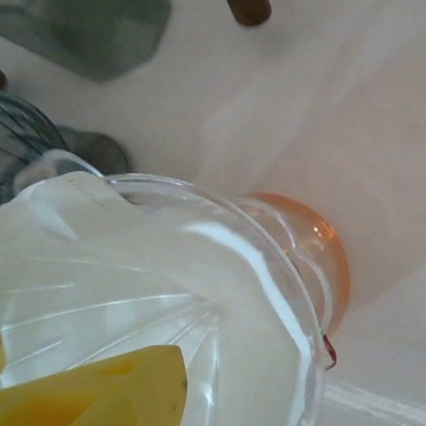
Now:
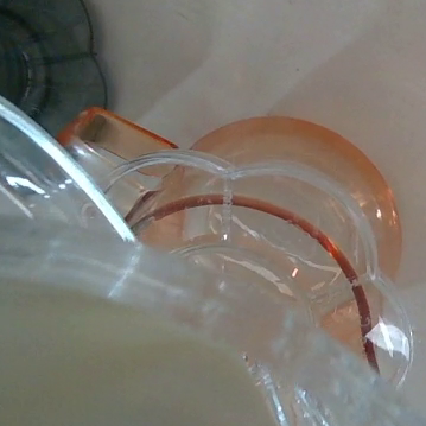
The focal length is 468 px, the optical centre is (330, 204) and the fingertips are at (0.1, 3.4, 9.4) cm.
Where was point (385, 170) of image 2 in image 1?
[330, 220]
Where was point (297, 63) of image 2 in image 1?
[260, 161]
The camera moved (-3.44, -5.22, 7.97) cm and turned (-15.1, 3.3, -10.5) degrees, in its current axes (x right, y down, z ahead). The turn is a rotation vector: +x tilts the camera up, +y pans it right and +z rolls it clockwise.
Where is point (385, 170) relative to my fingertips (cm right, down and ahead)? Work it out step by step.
Same point in image 1: (330, 220)
Lens distortion: small
Corrected for the turn = (330, 220) rotated by (15.1, -3.3, 10.5) degrees = (311, 93)
Shift in y = 93 - 170 = -77 px
Pixels from centre = 93 - 204 = -111 px
Depth = (focal length * move down - pixels from centre * move ahead) / shift = (468 * (-5.22) - (-111) * 7.97) / (-77) = (-2442.96 - (-884.67)) / (-77) = -1558.29 / (-77) = 20.2 cm
Right of the camera = (x - centre x) * depth / focal length = (385 - 330) * 20.2 / 468 = 2.4 cm
Down from the camera = (y - centre y) * depth / focal length = (170 - 204) * 20.2 / 468 = -1.5 cm
Offset = (right, down, depth) - fingertips = (2.4, -1.5, 20.2) - (0.1, 3.4, 9.4) = (2.3, -4.9, 10.8) cm
Between the fingers? no
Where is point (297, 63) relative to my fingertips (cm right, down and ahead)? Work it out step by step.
Same point in image 1: (260, 161)
Lens distortion: small
Corrected for the turn = (260, 161) rotated by (15.1, -3.3, 10.5) degrees = (248, 14)
Shift in x = 248 - 297 = -49 px
Pixels from centre = 248 - 330 = -82 px
Depth = (focal length * move right - pixels from centre * move ahead) / shift = (468 * (-3.44) - (-82) * 7.97) / (-49) = (-1609.92 - (-653.54)) / (-49) = -956.38 / (-49) = 19.5 cm
Right of the camera = (x - centre x) * depth / focal length = (297 - 330) * 19.5 / 468 = -1.4 cm
Down from the camera = (y - centre y) * depth / focal length = (63 - 204) * 19.5 / 468 = -5.9 cm
Offset = (right, down, depth) - fingertips = (-1.4, -5.9, 19.5) - (0.1, 3.4, 9.4) = (-1.5, -9.3, 10.1) cm
Between the fingers? no
